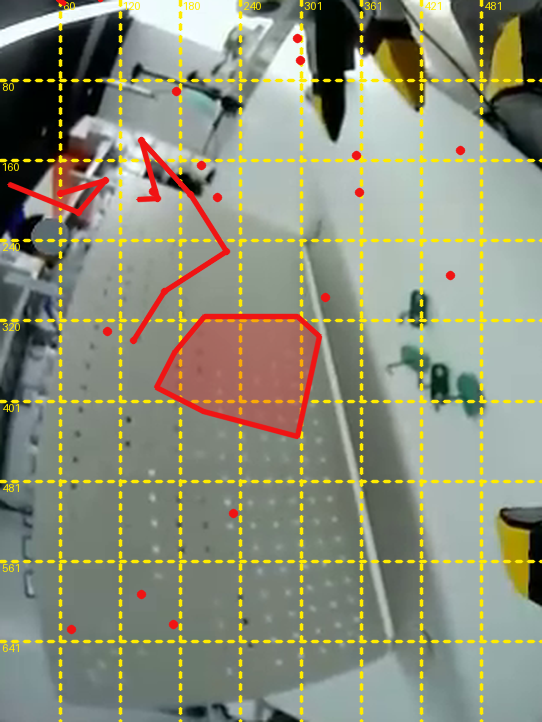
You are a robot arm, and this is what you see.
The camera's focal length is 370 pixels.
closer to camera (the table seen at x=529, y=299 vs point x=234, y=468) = table seen at x=529, y=299
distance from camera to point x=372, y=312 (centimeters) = 47.7
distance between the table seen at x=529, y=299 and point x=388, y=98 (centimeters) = 48.0
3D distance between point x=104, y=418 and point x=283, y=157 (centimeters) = 87.0
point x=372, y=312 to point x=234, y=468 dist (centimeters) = 27.0
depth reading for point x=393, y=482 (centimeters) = 39.4
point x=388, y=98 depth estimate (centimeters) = 50.6
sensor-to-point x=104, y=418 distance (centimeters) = 34.3
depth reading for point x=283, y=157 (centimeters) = 91.4
